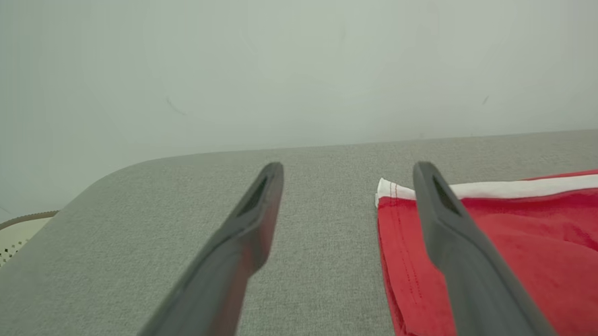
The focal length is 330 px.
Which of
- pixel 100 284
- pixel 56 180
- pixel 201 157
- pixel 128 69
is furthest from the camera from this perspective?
pixel 56 180

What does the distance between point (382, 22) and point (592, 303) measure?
46.5cm

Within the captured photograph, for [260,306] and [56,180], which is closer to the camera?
[260,306]

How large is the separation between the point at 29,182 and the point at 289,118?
0.554 meters

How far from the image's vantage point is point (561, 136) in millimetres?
411

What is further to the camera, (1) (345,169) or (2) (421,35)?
(2) (421,35)

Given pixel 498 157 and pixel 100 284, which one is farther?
pixel 498 157

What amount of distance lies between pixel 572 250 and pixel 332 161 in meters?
0.257

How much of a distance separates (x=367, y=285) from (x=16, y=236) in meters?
0.836

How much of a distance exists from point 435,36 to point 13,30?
712mm

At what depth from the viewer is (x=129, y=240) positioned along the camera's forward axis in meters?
0.335

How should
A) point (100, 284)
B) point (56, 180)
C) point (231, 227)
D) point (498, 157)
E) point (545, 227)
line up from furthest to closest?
point (56, 180) → point (498, 157) → point (100, 284) → point (545, 227) → point (231, 227)

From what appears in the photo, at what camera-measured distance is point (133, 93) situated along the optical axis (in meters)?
0.615

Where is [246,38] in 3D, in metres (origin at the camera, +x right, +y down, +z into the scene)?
(-0.088, -0.216, 0.546)

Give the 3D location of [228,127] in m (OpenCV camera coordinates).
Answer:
(-0.129, -0.076, 0.629)

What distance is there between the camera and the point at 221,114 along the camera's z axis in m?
0.617

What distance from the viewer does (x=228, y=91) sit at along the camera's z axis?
596 millimetres

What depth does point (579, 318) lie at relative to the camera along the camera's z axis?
17.2cm

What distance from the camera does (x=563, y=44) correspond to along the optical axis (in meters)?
0.495

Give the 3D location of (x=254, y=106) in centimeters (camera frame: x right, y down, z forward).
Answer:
(-7.9, -11.2, 60.4)

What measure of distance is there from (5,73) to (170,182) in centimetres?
45.3

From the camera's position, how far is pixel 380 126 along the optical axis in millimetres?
601

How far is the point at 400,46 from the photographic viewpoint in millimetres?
526
